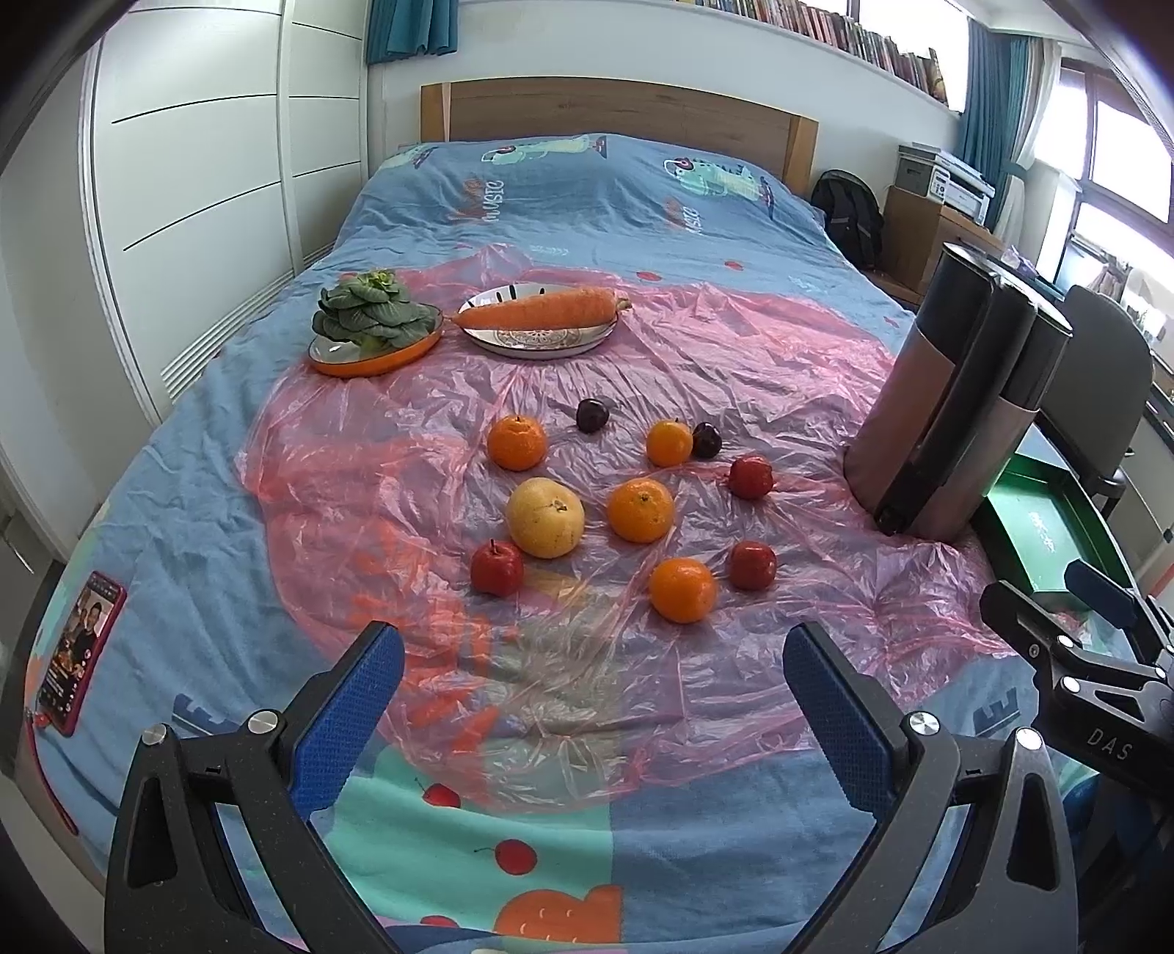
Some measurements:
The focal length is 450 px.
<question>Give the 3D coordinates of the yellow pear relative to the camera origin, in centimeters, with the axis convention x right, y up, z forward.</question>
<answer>(-2.8, -1.2, 27.6)</answer>
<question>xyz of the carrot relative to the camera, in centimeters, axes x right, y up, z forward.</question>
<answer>(-0.5, 21.7, 48.6)</answer>
